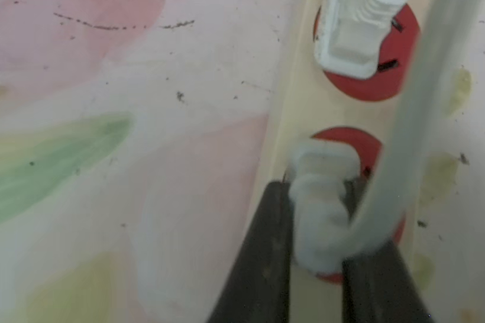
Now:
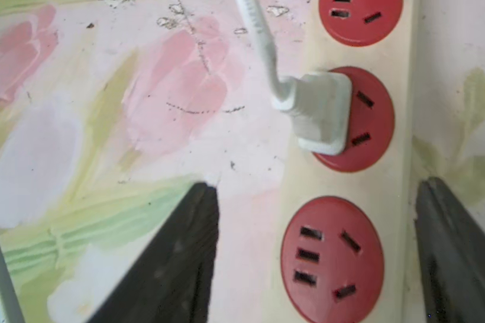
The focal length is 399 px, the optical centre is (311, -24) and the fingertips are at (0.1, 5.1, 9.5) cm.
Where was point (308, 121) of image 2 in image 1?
[375, 29]
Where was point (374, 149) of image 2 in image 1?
[399, 77]
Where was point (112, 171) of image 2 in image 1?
out of view
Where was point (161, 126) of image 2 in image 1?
[47, 48]
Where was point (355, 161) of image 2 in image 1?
[379, 89]
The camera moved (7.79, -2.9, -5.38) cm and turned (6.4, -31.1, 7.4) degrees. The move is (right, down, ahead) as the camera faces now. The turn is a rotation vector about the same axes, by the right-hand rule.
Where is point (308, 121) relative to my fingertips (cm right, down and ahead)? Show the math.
Match in image 1: (375, 29)
Lens distortion: small
Corrected for the turn = (375, 29) rotated by (-6.4, 31.1, -7.4) degrees = (667, 71)
Shift in x = 667 − 308 = 359 px
Pixels from centre = 667 − 311 = 356 px
Depth = (focal length × move right − pixels from centre × move ahead) ÷ shift = (399 × 7.79 − 356 × (-5.38)) ÷ 359 = (3108.21 − (-1915.28)) ÷ 359 = 5023.49 ÷ 359 = 14.0 cm
Right of the camera ≈ -0.1 cm
Down from the camera ≈ 4.8 cm
From the fingertips = (right, down, depth) − fingertips = (-0.1, 4.8, 14.0) − (0.1, 5.1, 9.5) = (-0.2, -0.3, 4.5) cm
Would closing now pinch that exact spot? no
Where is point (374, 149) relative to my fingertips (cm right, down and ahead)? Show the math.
Match in image 1: (399, 77)
Lens distortion: small
Corrected for the turn = (399, 77) rotated by (-6.4, 31.1, -7.4) degrees = (726, 139)
Shift in x = 726 − 374 = 352 px
Pixels from centre = 726 − 311 = 415 px
Depth = (focal length × move right − pixels from centre × move ahead) ÷ shift = (399 × 7.79 − 415 × (-5.38)) ÷ 352 = (3108.21 − (-2232.7)) ÷ 352 = 5340.91 ÷ 352 = 15.2 cm
Right of the camera ≈ 2.4 cm
Down from the camera ≈ 6.2 cm
From the fingertips = (right, down, depth) − fingertips = (2.4, 6.2, 15.2) − (0.1, 5.1, 9.5) = (2.3, 1.1, 5.7) cm
Would closing now pinch that exact spot? no
